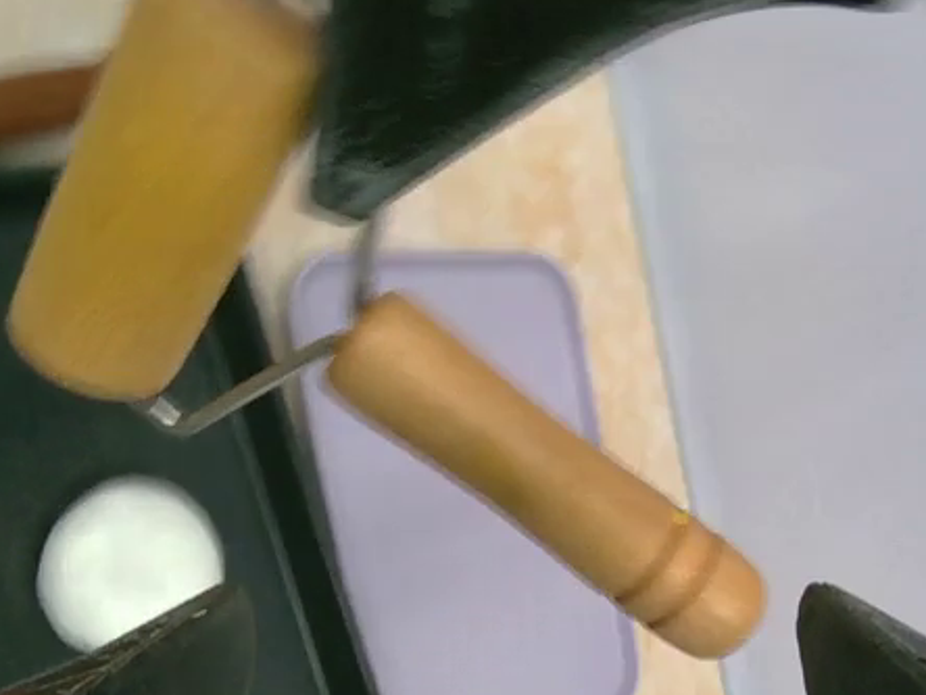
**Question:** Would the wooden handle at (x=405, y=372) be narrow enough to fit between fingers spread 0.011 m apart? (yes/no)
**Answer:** No

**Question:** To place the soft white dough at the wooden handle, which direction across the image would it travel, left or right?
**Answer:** Right

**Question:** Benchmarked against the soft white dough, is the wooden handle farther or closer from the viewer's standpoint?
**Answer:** Closer

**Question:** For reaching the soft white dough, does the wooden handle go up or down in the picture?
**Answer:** Down

